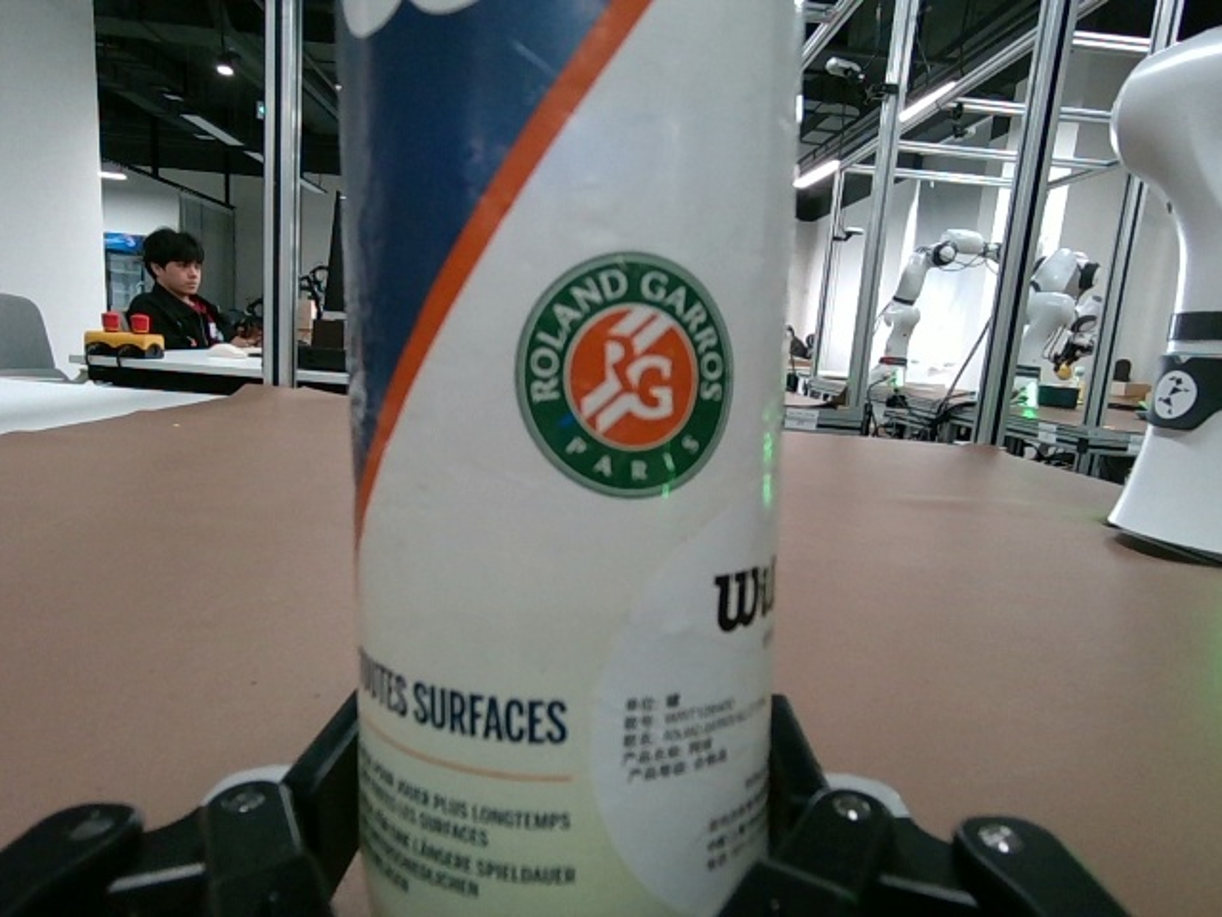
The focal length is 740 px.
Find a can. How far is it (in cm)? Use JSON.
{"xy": [569, 167], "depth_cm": 9.2}
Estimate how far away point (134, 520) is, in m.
0.440
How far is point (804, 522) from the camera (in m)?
0.578
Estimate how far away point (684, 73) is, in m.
0.092
